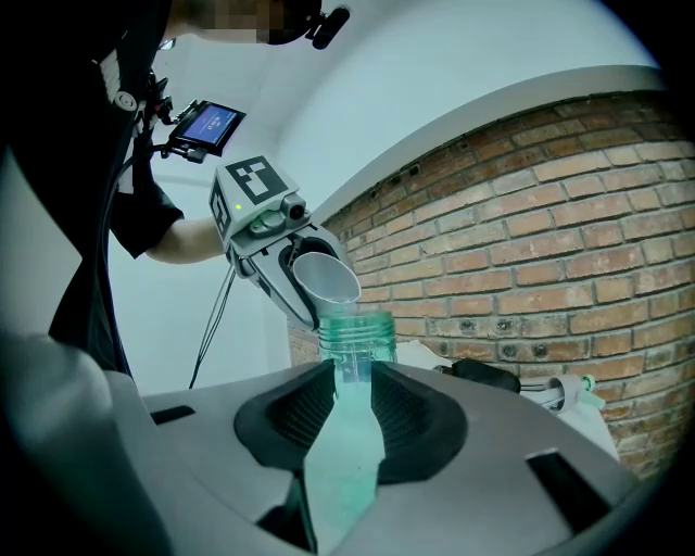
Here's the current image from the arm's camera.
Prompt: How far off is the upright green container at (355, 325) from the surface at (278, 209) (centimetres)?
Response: Straight line: 14.9 centimetres.

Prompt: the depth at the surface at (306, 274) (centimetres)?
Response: Somewhere near 17.5 centimetres.

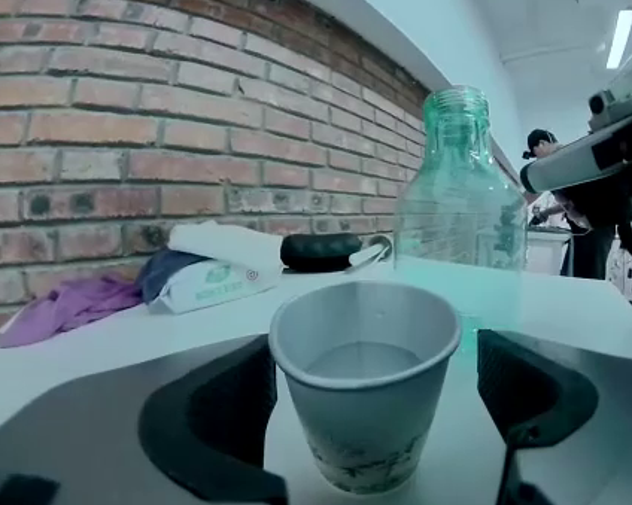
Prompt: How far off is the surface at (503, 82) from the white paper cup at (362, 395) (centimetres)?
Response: Straight line: 312.7 centimetres.

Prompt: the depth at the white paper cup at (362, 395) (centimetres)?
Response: Somewhere near 6.3 centimetres.

